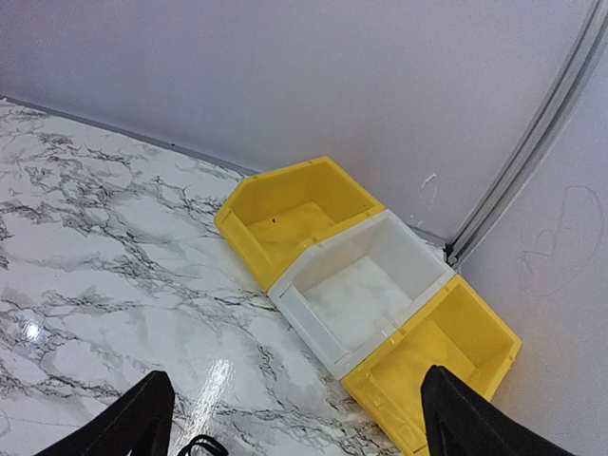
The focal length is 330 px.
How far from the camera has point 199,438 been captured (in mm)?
246

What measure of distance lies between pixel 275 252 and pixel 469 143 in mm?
316

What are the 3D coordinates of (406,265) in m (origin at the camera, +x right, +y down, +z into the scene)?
(0.140, 0.050, 0.400)

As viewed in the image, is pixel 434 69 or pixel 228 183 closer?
pixel 434 69

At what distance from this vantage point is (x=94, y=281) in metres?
0.328

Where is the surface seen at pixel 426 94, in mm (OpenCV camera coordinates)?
(174, -176, 392)

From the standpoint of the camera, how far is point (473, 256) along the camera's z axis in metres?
0.494

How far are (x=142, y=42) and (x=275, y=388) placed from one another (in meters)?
0.528

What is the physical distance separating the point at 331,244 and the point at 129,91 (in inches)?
17.74

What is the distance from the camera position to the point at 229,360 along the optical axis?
30.9cm

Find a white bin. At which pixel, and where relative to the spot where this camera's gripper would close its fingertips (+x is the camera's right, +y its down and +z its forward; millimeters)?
(366, 285), offset (89, 25, 319)

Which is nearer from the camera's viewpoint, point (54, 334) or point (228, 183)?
point (54, 334)

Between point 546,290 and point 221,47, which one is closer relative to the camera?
point 546,290

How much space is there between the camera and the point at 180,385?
27.8cm

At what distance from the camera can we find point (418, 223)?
0.537 m

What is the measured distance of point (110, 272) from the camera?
343mm

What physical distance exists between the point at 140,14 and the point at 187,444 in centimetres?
57.1

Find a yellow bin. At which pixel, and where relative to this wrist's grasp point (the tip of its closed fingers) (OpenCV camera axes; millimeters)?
(294, 214), offset (-3, -69, 382)

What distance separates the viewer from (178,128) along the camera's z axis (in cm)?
53.3
